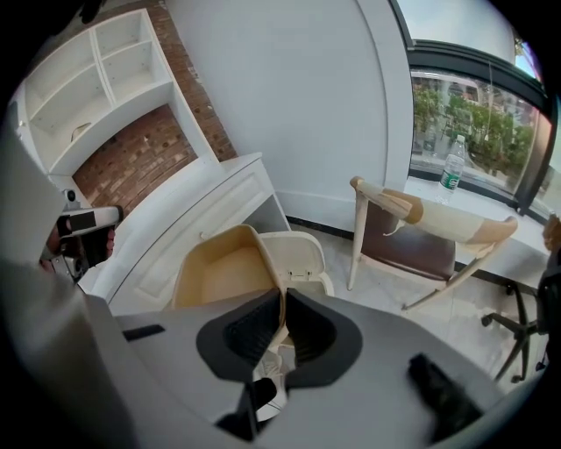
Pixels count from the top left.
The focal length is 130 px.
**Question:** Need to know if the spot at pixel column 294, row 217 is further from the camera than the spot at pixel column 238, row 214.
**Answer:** yes

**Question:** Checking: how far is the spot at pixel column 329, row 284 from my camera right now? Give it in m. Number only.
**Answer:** 0.385

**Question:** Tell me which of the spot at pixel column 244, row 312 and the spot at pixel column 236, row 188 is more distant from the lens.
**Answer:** spot at pixel column 236, row 188

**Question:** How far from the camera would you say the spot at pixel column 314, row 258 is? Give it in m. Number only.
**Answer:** 0.358

